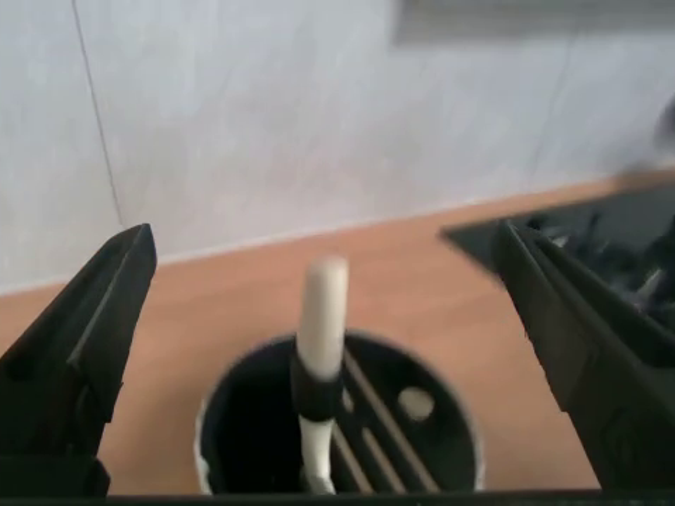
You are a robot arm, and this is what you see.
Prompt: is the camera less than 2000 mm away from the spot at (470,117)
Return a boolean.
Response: True

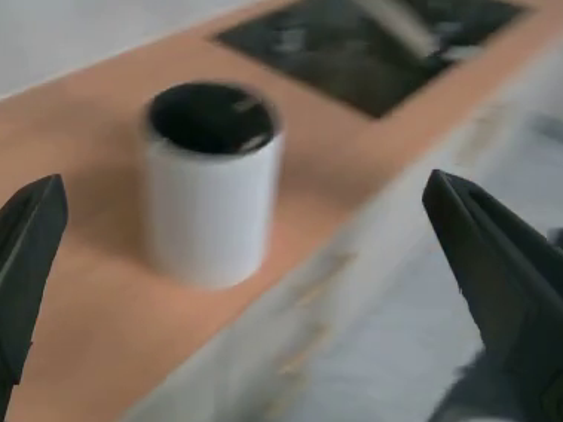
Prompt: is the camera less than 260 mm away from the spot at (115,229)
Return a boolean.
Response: False

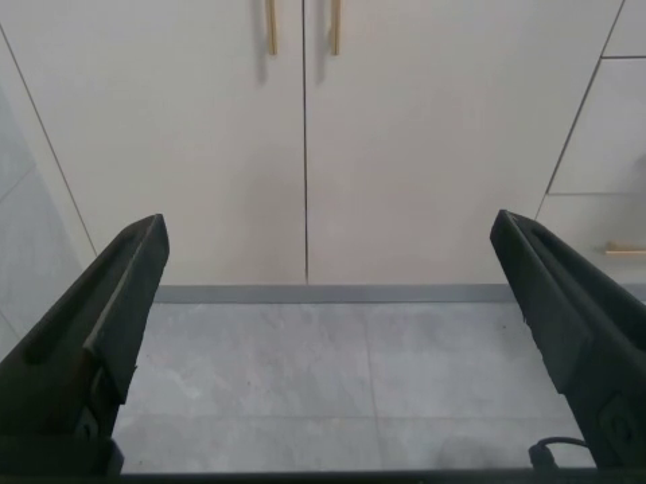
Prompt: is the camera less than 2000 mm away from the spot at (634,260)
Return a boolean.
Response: True

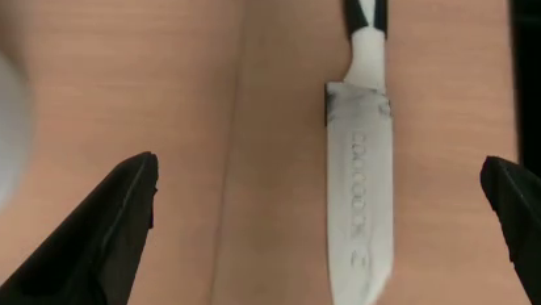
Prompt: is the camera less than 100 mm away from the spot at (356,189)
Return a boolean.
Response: False

